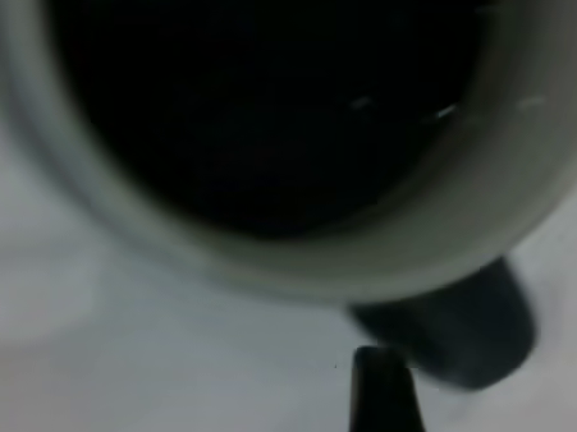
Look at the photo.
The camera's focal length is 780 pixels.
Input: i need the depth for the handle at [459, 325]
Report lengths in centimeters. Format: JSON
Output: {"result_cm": 22.4}
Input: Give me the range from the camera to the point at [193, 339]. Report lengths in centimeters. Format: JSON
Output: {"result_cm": 20.0}
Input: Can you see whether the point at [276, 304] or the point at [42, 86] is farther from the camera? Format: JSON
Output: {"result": "point at [276, 304]"}
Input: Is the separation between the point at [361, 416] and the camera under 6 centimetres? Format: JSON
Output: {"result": false}
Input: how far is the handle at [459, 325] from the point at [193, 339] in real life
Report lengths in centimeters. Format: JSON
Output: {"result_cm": 7.6}
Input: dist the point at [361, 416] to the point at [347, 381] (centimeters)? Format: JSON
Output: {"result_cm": 11.9}
